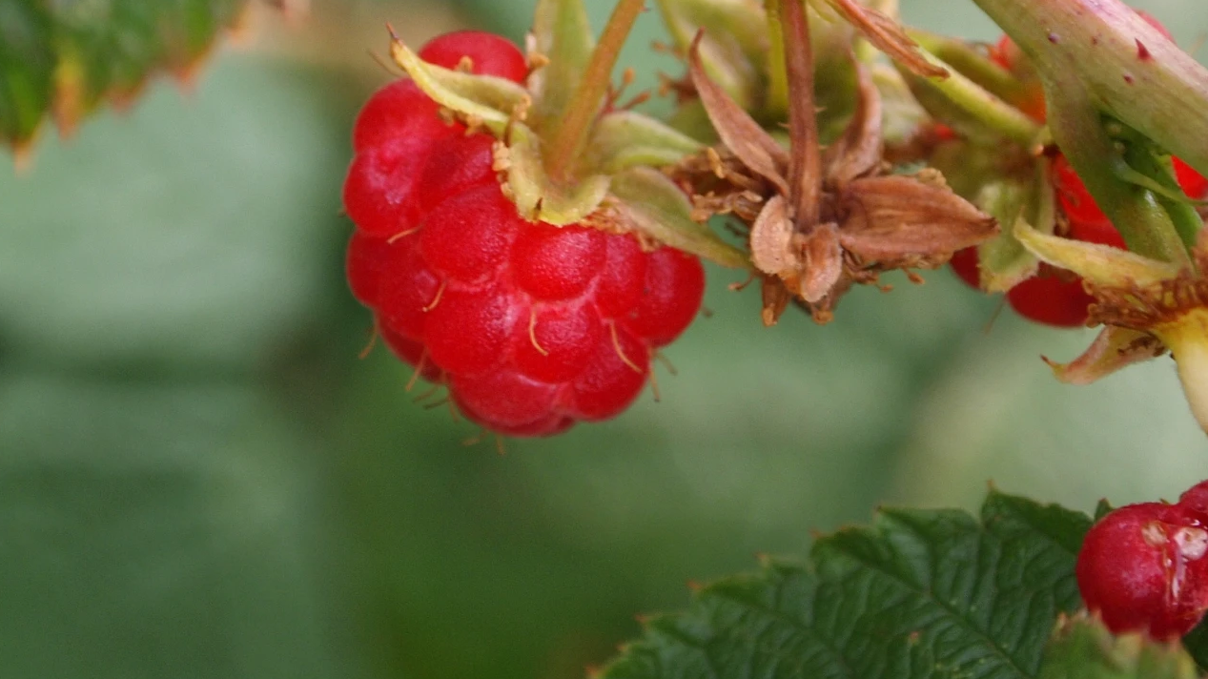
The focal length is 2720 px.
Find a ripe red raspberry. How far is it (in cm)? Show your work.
Pixel: (497, 268)
Edges: (362, 108), (624, 407)
Size in the image = sqrt((624 - 362)^2 + (407 - 108)^2) = 398 px
Actual size: about 1.6 cm
Distance = focal length * actual size / size in the image = 2720 * 1.6 / 398 = 10.9 cm
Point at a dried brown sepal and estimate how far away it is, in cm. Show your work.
Pixel: (842, 213)
Edges: (685, 162), (985, 238)
Size in the image = sqrt((985 - 685)^2 + (238 - 162)^2) = 309 px
Actual size: about 1.2 cm
Distance = focal length * actual size / size in the image = 2720 * 1.2 / 309 = 10.6 cm
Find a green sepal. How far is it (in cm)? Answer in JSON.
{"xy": [559, 40], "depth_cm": 11.5}
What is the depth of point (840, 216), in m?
0.107
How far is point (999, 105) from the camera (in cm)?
10.8
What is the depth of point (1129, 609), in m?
0.104
